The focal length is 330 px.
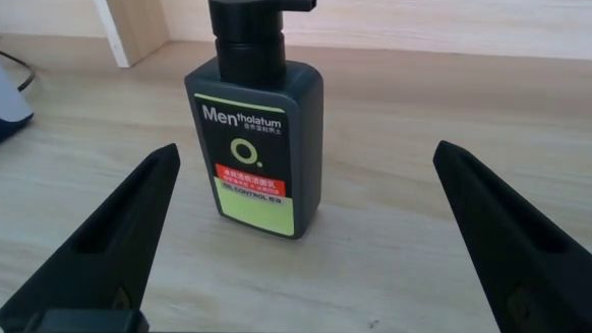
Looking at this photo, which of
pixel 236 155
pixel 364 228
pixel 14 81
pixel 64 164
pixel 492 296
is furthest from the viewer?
pixel 14 81

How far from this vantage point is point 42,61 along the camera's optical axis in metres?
0.454

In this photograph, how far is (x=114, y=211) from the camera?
0.084m

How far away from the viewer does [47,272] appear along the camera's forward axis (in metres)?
0.067

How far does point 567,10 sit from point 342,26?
0.237 metres

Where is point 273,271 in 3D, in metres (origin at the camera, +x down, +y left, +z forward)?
(0.060, 0.013, 0.188)

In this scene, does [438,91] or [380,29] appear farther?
[380,29]

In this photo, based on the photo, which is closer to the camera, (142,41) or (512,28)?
(512,28)

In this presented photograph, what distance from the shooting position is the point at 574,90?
332mm

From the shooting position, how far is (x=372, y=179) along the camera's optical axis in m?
0.248

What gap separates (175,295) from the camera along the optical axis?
177mm

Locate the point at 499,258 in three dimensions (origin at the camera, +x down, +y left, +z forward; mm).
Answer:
(23, -52, 85)

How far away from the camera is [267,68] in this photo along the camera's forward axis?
0.147 metres

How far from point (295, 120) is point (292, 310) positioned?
97mm

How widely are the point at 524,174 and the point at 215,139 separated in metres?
0.223

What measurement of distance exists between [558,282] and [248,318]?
0.137 metres

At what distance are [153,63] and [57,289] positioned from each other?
427 millimetres

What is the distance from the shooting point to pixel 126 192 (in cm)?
9.0

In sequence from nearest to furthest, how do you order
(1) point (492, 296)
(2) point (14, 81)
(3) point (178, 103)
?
(1) point (492, 296)
(3) point (178, 103)
(2) point (14, 81)

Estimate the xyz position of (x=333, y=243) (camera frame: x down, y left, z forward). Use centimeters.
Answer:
(4.7, -2.2, 20.3)

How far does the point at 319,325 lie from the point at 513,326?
102mm

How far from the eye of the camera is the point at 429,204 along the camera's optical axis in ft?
0.742

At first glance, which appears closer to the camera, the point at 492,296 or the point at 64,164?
the point at 492,296
